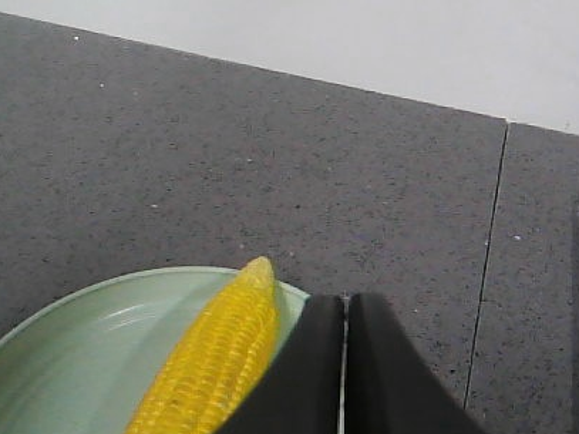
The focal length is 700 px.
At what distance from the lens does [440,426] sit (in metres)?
0.078

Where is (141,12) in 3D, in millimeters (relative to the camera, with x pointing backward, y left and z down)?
(-636, 131, -183)

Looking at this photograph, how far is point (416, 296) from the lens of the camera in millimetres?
417

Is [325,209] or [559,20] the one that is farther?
[559,20]

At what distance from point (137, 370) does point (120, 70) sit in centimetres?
32.6

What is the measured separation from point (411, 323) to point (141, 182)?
210mm

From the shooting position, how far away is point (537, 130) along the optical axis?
56.4cm

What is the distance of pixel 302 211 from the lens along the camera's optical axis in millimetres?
473

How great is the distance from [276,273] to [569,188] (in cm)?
23.2

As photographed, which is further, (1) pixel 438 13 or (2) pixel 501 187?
(1) pixel 438 13

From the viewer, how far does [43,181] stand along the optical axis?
48.7cm

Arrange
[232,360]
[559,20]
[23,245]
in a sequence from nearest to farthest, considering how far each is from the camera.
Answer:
[232,360], [23,245], [559,20]

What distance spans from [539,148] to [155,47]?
1.146 feet

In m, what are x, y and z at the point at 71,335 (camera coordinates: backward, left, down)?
(-0.366, 0.107, 0.058)

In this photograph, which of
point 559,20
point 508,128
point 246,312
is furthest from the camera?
point 508,128

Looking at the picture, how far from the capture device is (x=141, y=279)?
38.4 centimetres

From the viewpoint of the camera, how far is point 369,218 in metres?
0.471

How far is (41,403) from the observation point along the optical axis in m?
0.344

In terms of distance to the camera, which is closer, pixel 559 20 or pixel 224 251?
pixel 224 251

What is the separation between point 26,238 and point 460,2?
0.351 m

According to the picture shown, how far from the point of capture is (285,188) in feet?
1.618

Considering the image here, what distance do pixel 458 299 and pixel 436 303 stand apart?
0.015 m

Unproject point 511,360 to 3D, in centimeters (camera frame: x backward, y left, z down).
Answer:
(-38.2, -12.1, 7.8)
